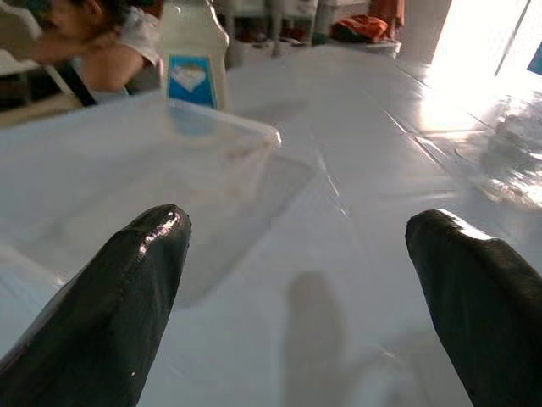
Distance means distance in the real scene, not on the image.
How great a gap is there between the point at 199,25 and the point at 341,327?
24.5 cm

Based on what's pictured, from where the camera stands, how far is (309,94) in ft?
1.515

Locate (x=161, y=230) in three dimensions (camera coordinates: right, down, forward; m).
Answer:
(-0.027, 0.007, 0.083)

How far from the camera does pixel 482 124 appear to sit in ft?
1.392

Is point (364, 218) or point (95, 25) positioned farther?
point (95, 25)

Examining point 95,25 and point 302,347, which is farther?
point 95,25

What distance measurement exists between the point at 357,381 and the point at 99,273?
0.120 m

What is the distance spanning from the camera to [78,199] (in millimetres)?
232

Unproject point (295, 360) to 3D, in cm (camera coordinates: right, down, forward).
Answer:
(1.0, 6.9, 14.7)

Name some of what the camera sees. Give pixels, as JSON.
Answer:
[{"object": "clear container", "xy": [143, 177]}]

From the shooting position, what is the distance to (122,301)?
2.45 inches

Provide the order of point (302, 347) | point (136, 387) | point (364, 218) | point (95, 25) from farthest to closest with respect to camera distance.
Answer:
1. point (95, 25)
2. point (364, 218)
3. point (302, 347)
4. point (136, 387)

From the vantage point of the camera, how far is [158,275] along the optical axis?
3.11 inches

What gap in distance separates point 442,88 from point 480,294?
59.9 cm

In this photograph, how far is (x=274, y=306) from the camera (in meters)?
0.169

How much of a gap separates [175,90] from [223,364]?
0.245 metres

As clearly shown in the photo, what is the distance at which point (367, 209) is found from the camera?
24.8 centimetres

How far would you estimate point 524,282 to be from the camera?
0.206 feet
